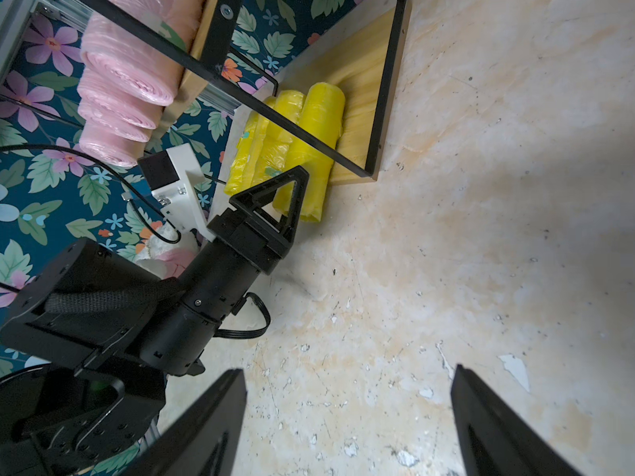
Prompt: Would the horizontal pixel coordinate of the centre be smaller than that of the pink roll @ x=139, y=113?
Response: No.

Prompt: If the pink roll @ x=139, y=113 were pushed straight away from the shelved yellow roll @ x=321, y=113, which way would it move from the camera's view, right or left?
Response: Left.

